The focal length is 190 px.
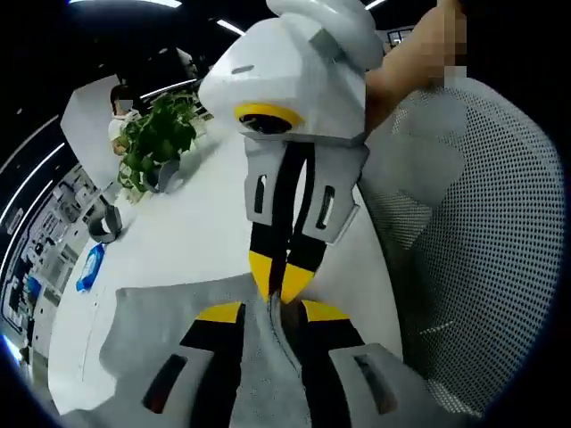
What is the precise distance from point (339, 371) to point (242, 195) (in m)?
0.34

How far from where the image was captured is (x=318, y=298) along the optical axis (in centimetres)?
17.5

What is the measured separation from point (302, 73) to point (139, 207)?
70.4 centimetres

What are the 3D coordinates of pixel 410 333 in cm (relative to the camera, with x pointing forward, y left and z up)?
(11.8, -12.4, -10.9)

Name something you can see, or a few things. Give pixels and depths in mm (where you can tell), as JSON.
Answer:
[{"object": "mesh-backed chair", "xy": [482, 223]}, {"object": "white table", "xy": [196, 223], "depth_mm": 340}, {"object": "potted plant", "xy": [156, 138], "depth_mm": 477}, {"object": "grey towel", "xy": [152, 312], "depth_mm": 214}]

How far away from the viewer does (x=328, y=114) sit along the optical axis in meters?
0.07

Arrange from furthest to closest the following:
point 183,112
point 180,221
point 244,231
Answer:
point 183,112
point 180,221
point 244,231

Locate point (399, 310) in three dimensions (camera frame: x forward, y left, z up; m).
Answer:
(0.141, -0.119, -0.093)

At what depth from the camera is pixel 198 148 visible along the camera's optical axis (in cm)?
74.6

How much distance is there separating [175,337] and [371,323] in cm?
22.6

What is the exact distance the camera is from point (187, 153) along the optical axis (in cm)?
77.7

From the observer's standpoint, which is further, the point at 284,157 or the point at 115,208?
the point at 115,208

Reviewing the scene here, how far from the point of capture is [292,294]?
0.13 metres

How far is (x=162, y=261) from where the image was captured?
0.958ft

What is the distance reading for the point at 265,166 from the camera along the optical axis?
126mm

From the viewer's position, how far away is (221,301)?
7.96 inches

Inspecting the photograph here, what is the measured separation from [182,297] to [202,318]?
183 millimetres

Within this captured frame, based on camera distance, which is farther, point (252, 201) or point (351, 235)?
point (351, 235)
